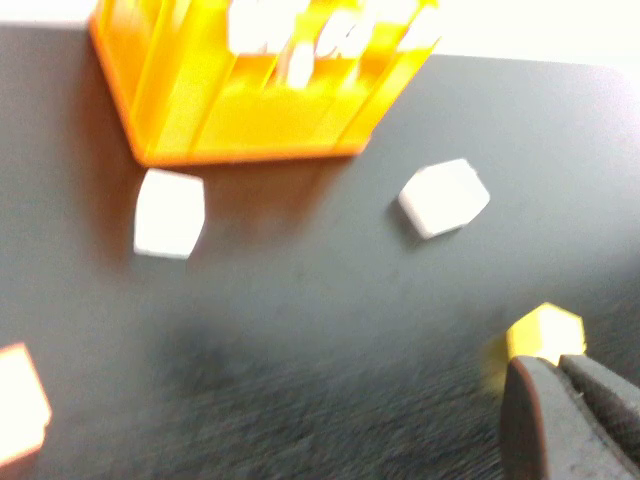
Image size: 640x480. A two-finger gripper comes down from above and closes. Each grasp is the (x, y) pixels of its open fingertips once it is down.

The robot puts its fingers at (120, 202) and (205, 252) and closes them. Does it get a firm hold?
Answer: Yes

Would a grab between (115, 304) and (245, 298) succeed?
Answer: No

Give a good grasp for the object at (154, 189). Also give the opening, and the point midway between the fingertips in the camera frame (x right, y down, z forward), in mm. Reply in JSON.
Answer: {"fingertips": [[112, 209], [213, 234]], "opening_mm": 67, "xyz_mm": [-102, -17, 406]}

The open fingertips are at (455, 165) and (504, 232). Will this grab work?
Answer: No

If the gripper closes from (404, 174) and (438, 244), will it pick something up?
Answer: Yes

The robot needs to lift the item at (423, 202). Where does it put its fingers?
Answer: [[425, 168], [472, 239]]

